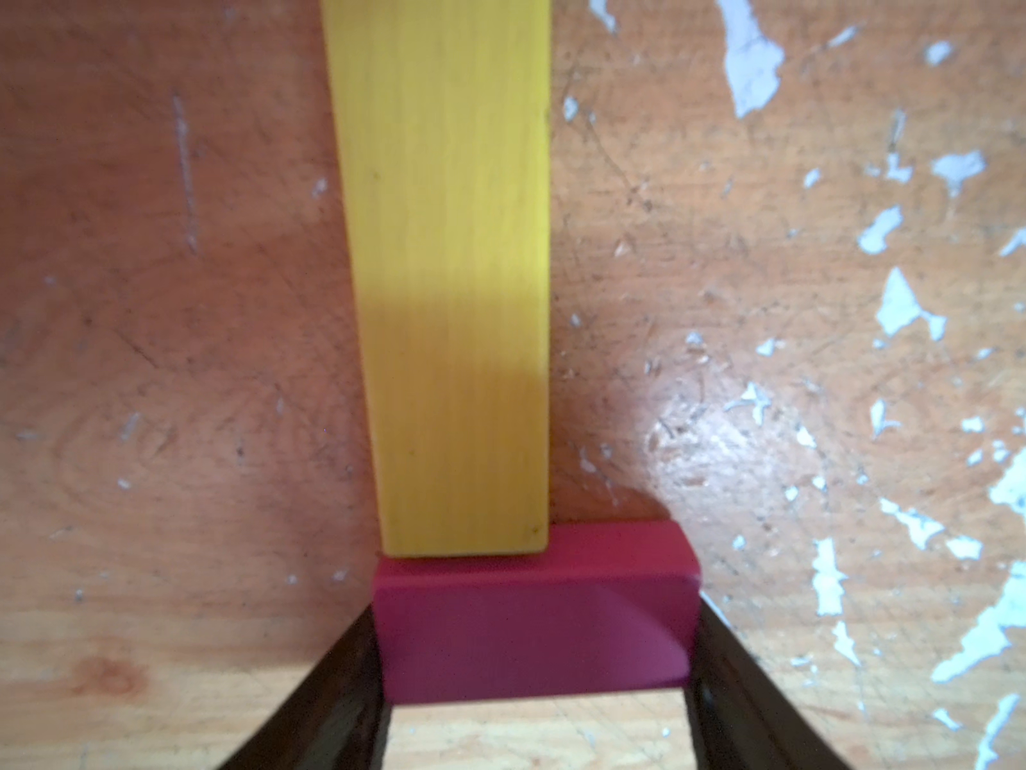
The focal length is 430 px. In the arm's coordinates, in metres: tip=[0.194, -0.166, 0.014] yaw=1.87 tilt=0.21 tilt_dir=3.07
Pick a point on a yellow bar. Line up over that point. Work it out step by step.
Yellow bar: at (451, 265)
Where the gripper would land: (535, 617)
Error right in the picture ≈ -0.012 m
Error up in the picture ≈ 0.072 m
Picture right, in the arm's axes = (cos(yaw), sin(yaw)) = (cos(1.87), sin(1.87)) = (-0.295, 0.956)
Picture up, in the arm's axes = (-sin(yaw), cos(yaw)) = (-0.956, -0.295)
Move = error right × picture right + error up × picture up = -0.012 × (-0.295, 0.956) + 0.072 × (-0.956, -0.295) = (-0.065, -0.033) m
New position = tip + move = (0.194, -0.166) + (-0.065, -0.033) = (0.129, -0.199) m
Length of the move = √((-0.065)² + (-0.033)²) = 0.073 m
Lined up before the move (within 0.02 m)? 0.073 ≥ 0.02, so no
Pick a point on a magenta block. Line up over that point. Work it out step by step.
Magenta block: at (531, 618)
Where the gripper would land: (535, 617)
Error right in the picture ≈ -0.001 m
Error up in the picture ≈ 0.013 m
Picture right, in the arm's axes = (cos(yaw), sin(yaw)) = (cos(1.87), sin(1.87)) = (-0.295, 0.956)
Picture up, in the arm's axes = (-sin(yaw), cos(yaw)) = (-0.956, -0.295)
Move = error right × picture right + error up × picture up = -0.001 × (-0.295, 0.956) + 0.013 × (-0.956, -0.295) = (-0.012, -0.005) m
New position = tip + move = (0.194, -0.166) + (-0.012, -0.005) = (0.182, -0.171) m
Length of the move = √((-0.012)² + (-0.005)²) = 0.013 m
Lined up before the move (within 0.02 m)? 0.013 < 0.02, so yes
